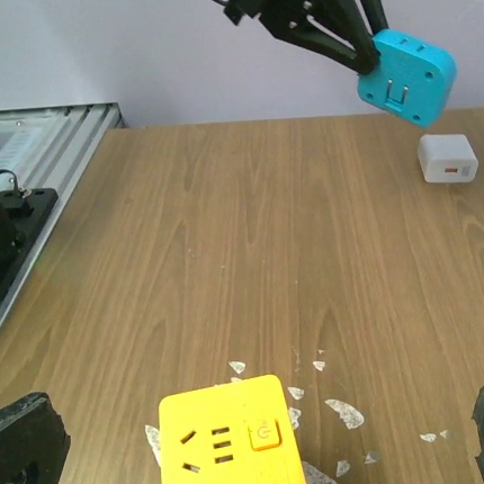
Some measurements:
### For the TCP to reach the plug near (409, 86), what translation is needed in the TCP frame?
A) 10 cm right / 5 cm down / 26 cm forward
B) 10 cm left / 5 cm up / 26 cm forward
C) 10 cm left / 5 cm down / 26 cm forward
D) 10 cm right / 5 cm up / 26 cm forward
D)

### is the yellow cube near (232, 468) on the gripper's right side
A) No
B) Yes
A)

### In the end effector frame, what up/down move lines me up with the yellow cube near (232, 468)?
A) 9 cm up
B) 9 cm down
B)

